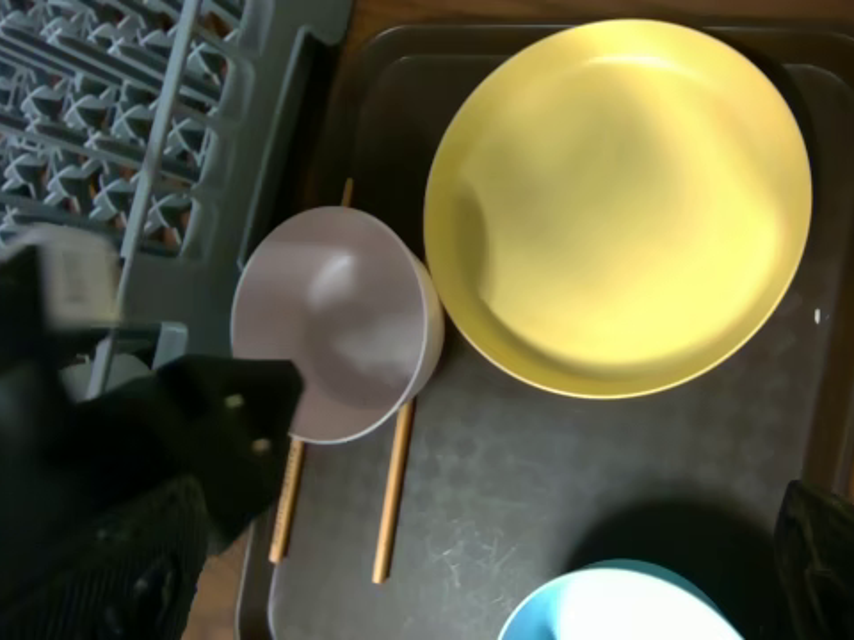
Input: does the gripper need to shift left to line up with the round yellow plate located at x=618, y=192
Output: No
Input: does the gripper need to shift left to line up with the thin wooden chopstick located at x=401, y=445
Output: Yes
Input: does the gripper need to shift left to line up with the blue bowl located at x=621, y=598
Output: No
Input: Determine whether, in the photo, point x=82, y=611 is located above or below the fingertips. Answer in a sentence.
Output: Point x=82, y=611 appears below the fingertips in the photo.
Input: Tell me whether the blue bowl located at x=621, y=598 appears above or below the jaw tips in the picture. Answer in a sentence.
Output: The blue bowl located at x=621, y=598 appears below the jaw tips in the picture.
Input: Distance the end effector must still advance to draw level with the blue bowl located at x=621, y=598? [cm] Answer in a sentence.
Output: Measured along the approach axis, the fingertips are short of the blue bowl located at x=621, y=598 by 12.1 cm.
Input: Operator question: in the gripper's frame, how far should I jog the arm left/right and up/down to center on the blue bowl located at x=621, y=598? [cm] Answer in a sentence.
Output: To center the blue bowl located at x=621, y=598 on the tool axis, the gripper moves 6.5 cm to the right and 16.4 cm down.
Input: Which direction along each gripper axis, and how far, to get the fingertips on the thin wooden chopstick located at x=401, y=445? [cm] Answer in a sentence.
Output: Measured from the fingertips in the end effector's frame, the thin wooden chopstick located at x=401, y=445 lies 4.9 cm to the left, 13.3 cm down and 19.8 cm forward.
